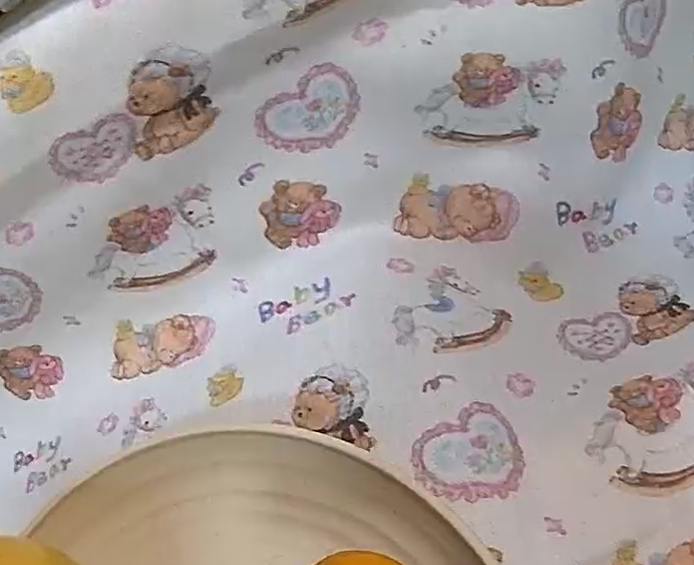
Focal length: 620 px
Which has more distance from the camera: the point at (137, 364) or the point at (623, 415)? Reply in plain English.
The point at (137, 364) sits farther back.
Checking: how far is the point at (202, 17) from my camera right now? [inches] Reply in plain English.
Roughly 6.3 inches.
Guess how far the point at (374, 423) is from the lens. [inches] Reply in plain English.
7.3 inches.
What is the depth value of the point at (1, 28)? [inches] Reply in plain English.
Around 5.7 inches.
